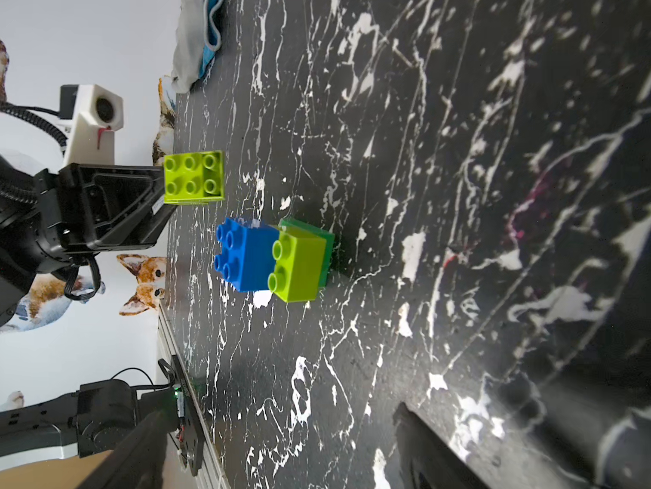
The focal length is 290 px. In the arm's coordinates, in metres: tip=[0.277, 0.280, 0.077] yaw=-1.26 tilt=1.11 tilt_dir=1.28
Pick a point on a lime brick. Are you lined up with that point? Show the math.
Lime brick: pixel (192, 171)
Spot straight below the gripper: (410, 390)
Offset right in the picture ≈ -0.123 m
Offset up in the picture ≈ 0.118 m
Picture right, in the arm's axes = (cos(yaw), sin(yaw)) = (cos(-1.26), sin(-1.26)) = (0.306, -0.952)
Picture up, in the arm's axes = (-sin(yaw), cos(yaw)) = (0.952, 0.306)
Move = offset right × picture right + offset up × picture up = -0.123 × (0.306, -0.952) + 0.118 × (0.952, 0.306) = (0.075, 0.153) m
Goal = tip + move = (0.277, 0.280) + (0.075, 0.153) = (0.352, 0.433) m
Distance to move = √(0.075² + 0.153²) = 0.170 m
Lined up (within 0.02 m)? 0.170 ≥ 0.02, so no
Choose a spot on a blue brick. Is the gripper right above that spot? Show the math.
Blue brick: pixel (244, 262)
Spot straight below the gripper: (410, 390)
Offset right in the picture ≈ -0.049 m
Offset up in the picture ≈ 0.054 m
Picture right, in the arm's axes = (cos(yaw), sin(yaw)) = (cos(-1.26), sin(-1.26)) = (0.306, -0.952)
Picture up, in the arm's axes = (-sin(yaw), cos(yaw)) = (0.952, 0.306)
Move = offset right × picture right + offset up × picture up = -0.049 × (0.306, -0.952) + 0.054 × (0.952, 0.306) = (0.036, 0.063) m
Goal = tip + move = (0.277, 0.280) + (0.036, 0.063) = (0.313, 0.343) m
Distance to move = √(0.036² + 0.063²) = 0.073 m
Lined up (within 0.02 m)? 0.073 ≥ 0.02, so no
